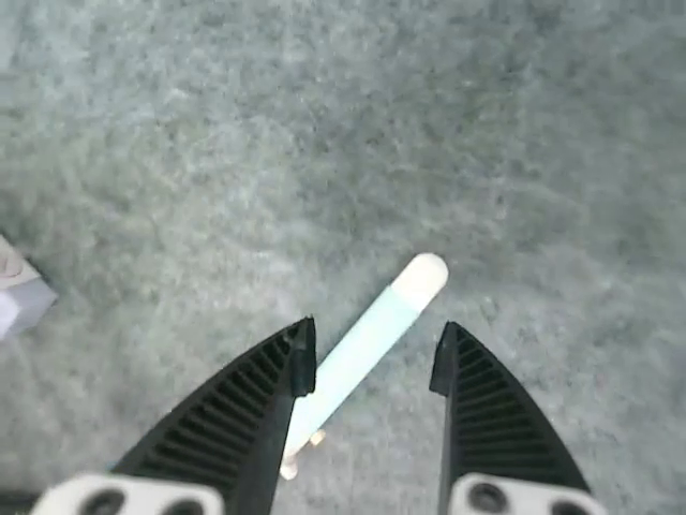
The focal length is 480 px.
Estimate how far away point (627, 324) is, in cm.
13.5
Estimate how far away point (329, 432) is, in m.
0.157
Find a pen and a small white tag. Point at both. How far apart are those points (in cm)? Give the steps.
Pen: pixel (370, 336), depth ~ 14.0 cm
Small white tag: pixel (19, 295), depth ~ 15.5 cm
Offset in the image plane ~ 11.2 cm
Depth offset = 15.5 - 14.0 = 1.5 cm
Straight-line distance = sqrt(offset in the image plane**2 + depth offset**2) = sqrt(11.2**2 + 1.5**2) = 11.3 cm
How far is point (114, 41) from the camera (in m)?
0.147
